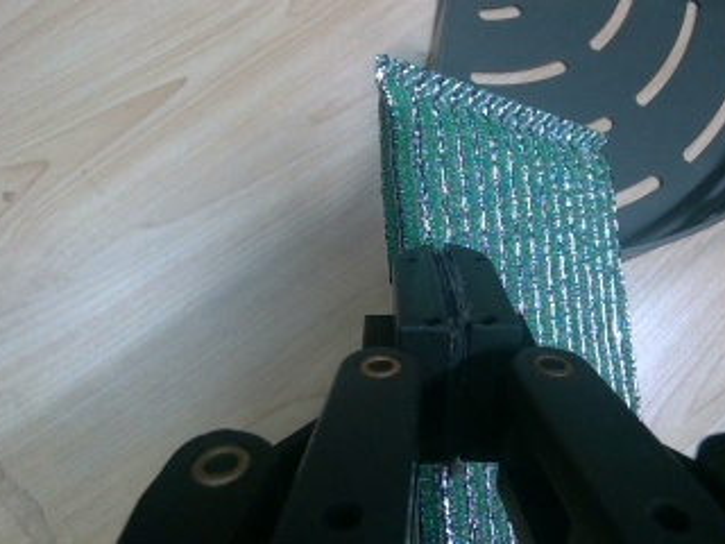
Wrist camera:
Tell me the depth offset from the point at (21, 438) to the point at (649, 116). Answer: Something like 60 millimeters.
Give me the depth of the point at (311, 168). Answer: It's 236 millimeters away.
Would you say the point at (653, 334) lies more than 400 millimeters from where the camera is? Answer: No.
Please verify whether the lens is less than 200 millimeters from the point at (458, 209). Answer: Yes.
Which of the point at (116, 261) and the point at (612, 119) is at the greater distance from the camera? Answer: The point at (612, 119) is the farther one.
